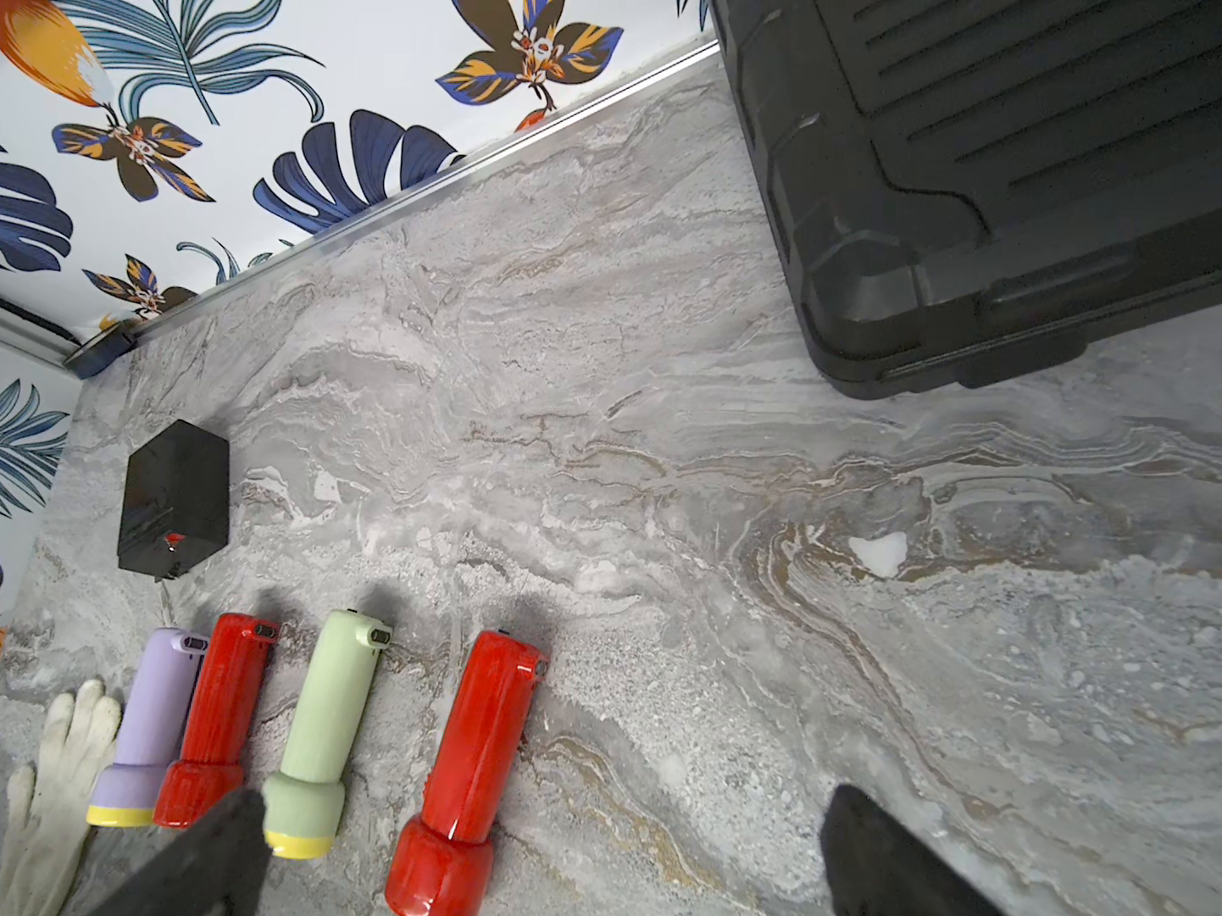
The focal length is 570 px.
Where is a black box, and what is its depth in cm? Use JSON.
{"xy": [174, 496], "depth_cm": 43.8}
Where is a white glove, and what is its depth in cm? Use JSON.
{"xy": [45, 838], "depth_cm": 44.9}
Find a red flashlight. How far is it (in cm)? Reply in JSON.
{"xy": [447, 852], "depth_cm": 25.6}
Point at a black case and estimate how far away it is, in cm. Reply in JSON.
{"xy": [1034, 174], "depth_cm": 18.4}
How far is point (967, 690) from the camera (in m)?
0.214
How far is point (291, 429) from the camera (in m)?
0.469
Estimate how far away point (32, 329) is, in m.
0.703
